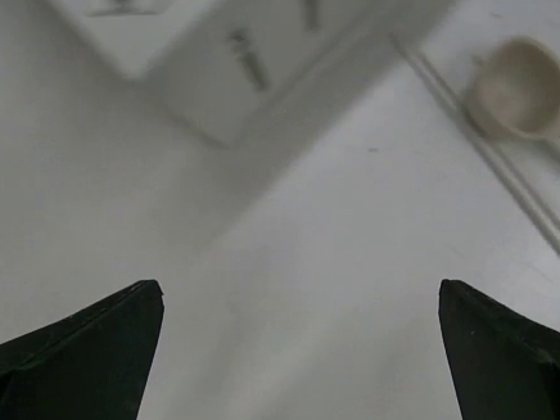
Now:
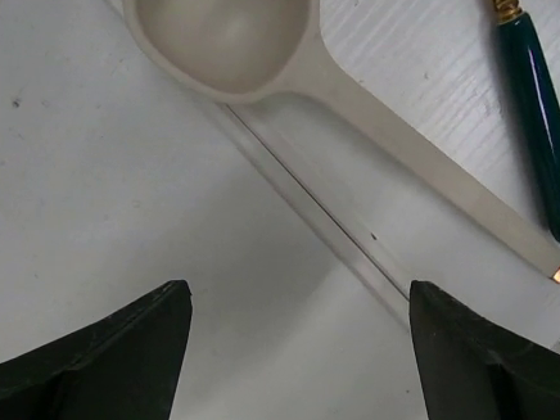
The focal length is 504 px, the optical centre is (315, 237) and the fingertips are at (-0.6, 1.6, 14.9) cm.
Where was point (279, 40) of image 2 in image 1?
[537, 110]
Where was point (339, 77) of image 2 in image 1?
out of view
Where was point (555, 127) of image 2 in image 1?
out of view
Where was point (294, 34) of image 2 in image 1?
[556, 106]
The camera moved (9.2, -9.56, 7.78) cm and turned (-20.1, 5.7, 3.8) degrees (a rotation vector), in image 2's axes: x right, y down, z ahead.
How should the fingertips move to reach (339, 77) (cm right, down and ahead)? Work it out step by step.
Match in image 1: out of view, so can't triangulate
Depth by eye ≈ 14.0 cm
Right of the camera = (x − centre x) × depth ÷ focal length = (339 − 315) × 14.0 ÷ 504 = 0.7 cm
Down from the camera = (y − centre y) × depth ÷ focal length = (77 − 237) × 14.0 ÷ 504 = -4.4 cm
Offset = (right, down, depth) − fingertips = (0.7, -4.4, 14.0) − (-0.6, 1.6, 14.9) = (1.3, -6.0, -0.9) cm
Would the fingertips close on that exact spot? no
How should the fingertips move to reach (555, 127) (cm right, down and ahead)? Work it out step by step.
Match in image 1: out of view, so can't triangulate
Depth by eye ≈ 16.3 cm
Right of the camera = (x − centre x) × depth ÷ focal length = (555 − 315) × 16.3 ÷ 504 = 7.8 cm
Down from the camera = (y − centre y) × depth ÷ focal length = (127 − 237) × 16.3 ÷ 504 = -3.6 cm
Offset = (right, down, depth) − fingertips = (7.8, -3.6, 16.3) − (-0.6, 1.6, 14.9) = (8.4, -5.2, 1.4) cm
Would the fingertips close on that exact spot? no
